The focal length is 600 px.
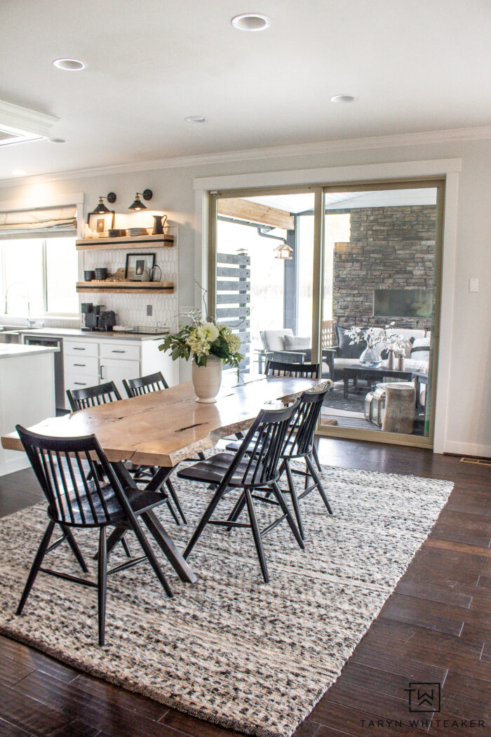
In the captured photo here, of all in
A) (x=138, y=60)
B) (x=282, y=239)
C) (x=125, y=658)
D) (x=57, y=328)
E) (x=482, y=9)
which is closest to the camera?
(x=125, y=658)

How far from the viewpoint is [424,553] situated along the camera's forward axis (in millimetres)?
3156

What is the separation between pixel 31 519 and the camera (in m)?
3.49

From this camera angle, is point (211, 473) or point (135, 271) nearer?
point (211, 473)

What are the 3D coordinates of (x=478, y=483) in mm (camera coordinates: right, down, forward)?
(1691, 839, 4336)

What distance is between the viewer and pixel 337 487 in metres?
4.14

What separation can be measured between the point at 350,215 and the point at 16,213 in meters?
4.34

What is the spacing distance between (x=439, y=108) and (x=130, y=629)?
3.91m

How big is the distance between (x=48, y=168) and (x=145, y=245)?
1592 millimetres

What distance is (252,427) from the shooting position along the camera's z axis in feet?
8.89

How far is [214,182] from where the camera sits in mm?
5891

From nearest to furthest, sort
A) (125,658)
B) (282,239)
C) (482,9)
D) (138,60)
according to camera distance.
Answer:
(125,658) < (482,9) < (138,60) < (282,239)

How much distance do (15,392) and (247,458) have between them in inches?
82.9

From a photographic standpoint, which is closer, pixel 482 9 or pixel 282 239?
pixel 482 9

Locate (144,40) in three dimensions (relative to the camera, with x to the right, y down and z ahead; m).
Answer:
(-0.54, -1.77, 3.22)

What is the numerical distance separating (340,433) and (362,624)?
10.6 feet

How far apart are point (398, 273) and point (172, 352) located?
2658mm

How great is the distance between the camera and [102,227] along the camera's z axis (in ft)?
21.7

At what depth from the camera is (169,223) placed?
20.4ft

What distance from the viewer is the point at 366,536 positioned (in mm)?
3320

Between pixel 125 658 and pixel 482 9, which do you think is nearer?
pixel 125 658

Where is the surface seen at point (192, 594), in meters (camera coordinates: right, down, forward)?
(-0.24, 1.01, 2.66)

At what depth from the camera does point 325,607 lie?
8.48 feet
